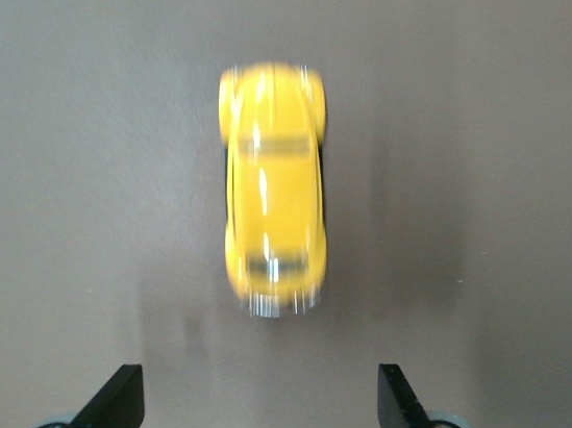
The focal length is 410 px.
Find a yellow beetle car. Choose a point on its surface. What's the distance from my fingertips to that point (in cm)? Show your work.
Where the fingertips would meet: pixel (261, 372), depth ≈ 16.4 cm
Yellow beetle car: pixel (274, 190), depth ≈ 15.0 cm
Ahead = object depth − fingertip depth = 15.0 − 16.4 = -1.4 cm
Right of the fingertips ≈ 0.6 cm
Down from the fingertips ≈ -7.3 cm
Distance = √(ahead² + right² + down²) = √((-1.4)² + 0.6² + (-7.3)²) = 7.5 cm
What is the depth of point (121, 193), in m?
0.192
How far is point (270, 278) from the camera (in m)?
0.154
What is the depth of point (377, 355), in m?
0.203
